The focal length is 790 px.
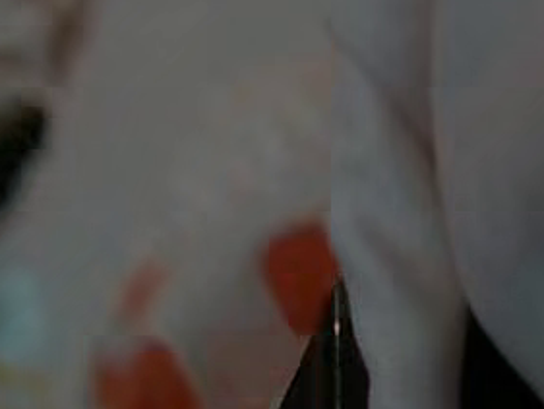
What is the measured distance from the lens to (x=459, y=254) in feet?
0.23

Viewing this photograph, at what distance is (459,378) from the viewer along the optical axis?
0.07m

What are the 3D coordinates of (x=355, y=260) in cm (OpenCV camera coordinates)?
(0.8, 0.5, 7.2)

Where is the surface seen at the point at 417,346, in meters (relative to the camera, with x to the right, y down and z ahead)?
(0.012, 0.012, 0.066)

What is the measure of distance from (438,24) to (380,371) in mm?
34

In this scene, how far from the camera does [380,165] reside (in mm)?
75

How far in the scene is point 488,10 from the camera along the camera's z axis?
0.229 ft

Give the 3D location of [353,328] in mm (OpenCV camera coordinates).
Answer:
(7, 11, 71)

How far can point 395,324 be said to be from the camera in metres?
0.07

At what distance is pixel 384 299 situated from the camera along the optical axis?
0.225 feet

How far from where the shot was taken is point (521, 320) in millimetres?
65

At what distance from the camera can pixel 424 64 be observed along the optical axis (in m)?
0.08

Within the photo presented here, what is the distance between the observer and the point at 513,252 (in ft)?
0.21
